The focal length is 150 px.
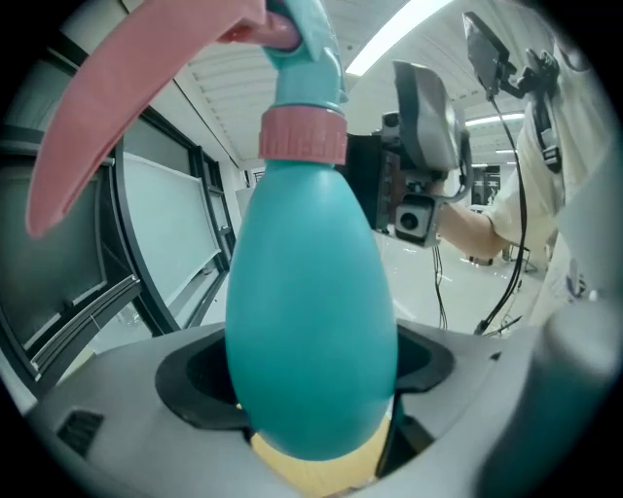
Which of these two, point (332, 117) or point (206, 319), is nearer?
point (332, 117)

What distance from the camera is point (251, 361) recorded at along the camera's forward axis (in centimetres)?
5.6

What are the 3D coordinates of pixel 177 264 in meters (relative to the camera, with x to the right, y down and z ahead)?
(-1.361, 0.157, 1.199)

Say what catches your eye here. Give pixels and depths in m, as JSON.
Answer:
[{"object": "spray bottle", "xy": [312, 320], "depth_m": 0.054}]

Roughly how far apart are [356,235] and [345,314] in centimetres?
3.5

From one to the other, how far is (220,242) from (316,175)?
2.722 metres

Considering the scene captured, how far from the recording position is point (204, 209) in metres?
2.018

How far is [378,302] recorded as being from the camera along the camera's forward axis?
0.202 ft

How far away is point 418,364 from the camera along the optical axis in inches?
2.11

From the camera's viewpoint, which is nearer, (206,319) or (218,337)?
(218,337)

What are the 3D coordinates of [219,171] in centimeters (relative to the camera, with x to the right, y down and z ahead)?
(-200.1, -170.0, 271.3)

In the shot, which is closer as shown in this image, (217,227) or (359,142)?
(359,142)

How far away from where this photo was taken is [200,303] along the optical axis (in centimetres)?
146.2

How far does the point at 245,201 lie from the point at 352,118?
2703mm

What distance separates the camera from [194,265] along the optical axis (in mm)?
1500

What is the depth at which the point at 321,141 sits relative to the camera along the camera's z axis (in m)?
0.066

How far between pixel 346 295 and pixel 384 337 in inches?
1.25

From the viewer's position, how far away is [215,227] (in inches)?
86.92
